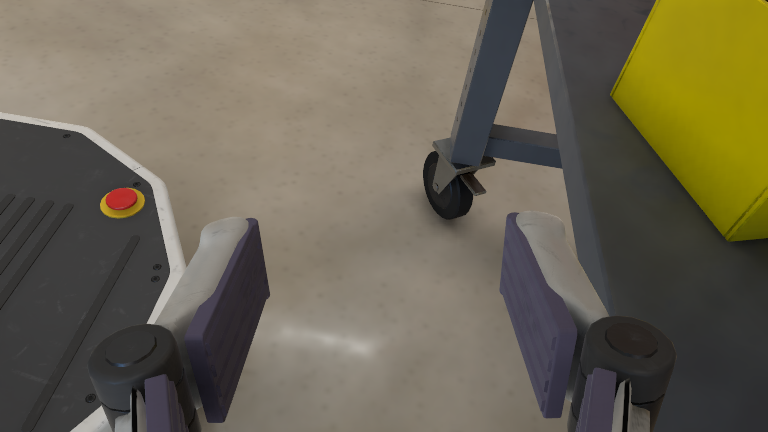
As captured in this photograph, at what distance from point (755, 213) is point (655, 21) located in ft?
0.51

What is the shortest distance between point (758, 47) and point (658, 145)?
0.318 ft

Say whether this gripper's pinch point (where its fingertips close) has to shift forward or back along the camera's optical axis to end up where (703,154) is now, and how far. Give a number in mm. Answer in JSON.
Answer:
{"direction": "forward", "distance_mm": 228}

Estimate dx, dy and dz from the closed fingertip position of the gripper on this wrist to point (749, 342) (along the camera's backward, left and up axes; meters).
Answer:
(-0.163, -0.198, -0.053)

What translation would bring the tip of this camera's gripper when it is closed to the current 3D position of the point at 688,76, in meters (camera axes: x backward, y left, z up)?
(-0.236, -0.205, 0.109)

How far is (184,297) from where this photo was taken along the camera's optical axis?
111 millimetres

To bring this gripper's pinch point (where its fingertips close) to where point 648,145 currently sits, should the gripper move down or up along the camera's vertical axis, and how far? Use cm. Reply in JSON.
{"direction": "up", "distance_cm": 6.8}

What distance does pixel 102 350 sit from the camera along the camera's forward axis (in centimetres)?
9.8

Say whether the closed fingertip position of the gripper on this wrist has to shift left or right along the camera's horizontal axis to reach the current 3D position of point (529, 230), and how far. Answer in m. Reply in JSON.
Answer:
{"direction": "right", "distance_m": 0.034}

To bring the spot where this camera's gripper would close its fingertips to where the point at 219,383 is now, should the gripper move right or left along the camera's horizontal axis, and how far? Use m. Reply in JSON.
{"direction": "left", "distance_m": 0.032}

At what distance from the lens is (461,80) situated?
4.500ft

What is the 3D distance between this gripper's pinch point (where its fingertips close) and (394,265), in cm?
81.3

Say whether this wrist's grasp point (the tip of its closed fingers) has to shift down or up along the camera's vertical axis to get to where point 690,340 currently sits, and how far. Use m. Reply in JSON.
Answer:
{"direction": "down", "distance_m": 0.051}

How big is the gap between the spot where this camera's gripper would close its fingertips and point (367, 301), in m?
0.76

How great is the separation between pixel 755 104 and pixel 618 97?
0.13 meters

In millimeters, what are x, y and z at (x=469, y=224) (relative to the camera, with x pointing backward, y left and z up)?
(-1034, -160, -16)

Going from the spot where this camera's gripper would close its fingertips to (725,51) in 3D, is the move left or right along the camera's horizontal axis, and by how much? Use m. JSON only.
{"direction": "right", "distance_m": 0.211}

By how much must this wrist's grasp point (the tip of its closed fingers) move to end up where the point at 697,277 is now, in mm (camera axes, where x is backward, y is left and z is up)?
(-191, -186, -21)

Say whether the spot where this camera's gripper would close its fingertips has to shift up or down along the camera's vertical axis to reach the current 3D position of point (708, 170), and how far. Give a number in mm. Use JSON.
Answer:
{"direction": "up", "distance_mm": 45}

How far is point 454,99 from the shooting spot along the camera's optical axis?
4.301 feet
